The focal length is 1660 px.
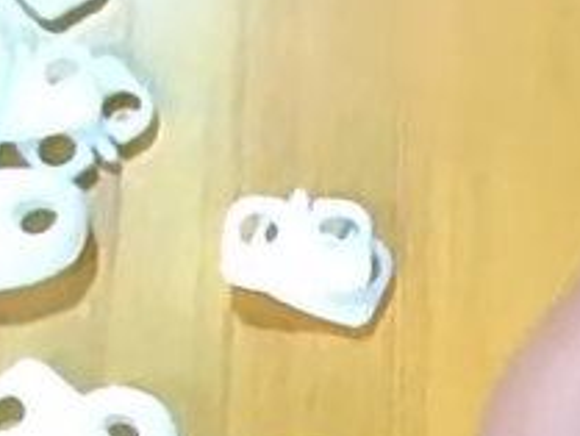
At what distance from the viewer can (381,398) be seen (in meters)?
0.206

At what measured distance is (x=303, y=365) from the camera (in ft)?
0.681

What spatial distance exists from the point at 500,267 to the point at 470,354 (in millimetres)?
12

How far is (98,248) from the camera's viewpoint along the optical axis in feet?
0.696

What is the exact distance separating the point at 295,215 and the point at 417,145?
21 millimetres

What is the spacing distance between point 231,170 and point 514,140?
3.7 centimetres

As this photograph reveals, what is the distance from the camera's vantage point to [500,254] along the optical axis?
0.213m

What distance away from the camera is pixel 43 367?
20.4 cm

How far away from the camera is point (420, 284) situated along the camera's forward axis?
8.33 inches

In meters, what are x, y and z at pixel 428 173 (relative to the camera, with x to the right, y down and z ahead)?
(0.018, -0.006, 0.218)

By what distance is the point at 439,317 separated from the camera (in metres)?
0.210

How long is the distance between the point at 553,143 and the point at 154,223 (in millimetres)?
53

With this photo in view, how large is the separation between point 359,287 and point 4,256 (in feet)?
0.146

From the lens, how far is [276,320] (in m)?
0.209

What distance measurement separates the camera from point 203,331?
0.685 ft

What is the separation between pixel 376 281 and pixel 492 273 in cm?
1.6

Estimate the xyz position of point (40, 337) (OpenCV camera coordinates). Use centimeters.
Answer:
(-3.1, 1.5, 20.8)

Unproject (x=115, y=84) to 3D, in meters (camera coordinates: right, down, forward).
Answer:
(-0.023, -0.017, 0.219)
